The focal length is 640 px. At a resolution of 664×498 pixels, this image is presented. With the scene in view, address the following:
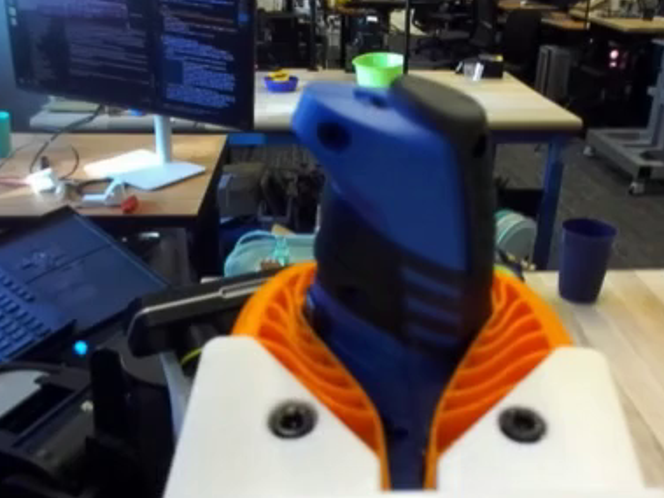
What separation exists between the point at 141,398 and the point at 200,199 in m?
1.309

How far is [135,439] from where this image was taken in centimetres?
29.5

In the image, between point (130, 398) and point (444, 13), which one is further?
point (444, 13)

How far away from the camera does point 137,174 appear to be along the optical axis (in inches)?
64.48

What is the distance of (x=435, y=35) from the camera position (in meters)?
5.292

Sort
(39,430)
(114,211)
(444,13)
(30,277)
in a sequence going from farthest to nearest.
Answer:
(444,13), (114,211), (30,277), (39,430)

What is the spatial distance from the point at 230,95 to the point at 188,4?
21.3 cm

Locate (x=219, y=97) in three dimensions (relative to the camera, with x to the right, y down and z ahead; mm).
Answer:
(-258, -354, 1527)

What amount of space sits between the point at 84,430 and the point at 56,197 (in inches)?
49.50

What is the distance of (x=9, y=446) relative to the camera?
13.21 inches

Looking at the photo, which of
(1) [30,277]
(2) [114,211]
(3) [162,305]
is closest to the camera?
(3) [162,305]

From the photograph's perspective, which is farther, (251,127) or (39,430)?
(251,127)

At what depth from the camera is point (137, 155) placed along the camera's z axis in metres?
1.762

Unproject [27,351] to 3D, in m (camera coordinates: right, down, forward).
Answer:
(-0.350, 0.119, 0.774)

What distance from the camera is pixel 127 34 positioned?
152.6cm

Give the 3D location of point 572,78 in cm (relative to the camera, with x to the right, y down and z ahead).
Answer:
(186.5, -133.1, 485.0)

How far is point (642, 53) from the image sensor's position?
4.646 m

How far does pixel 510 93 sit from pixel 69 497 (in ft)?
8.233

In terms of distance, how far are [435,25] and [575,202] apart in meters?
2.463

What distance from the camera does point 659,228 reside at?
336.3 centimetres

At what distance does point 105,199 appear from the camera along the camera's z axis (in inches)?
58.36

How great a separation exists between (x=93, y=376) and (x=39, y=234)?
2.656 ft

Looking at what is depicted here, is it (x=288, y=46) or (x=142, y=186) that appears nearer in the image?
(x=142, y=186)
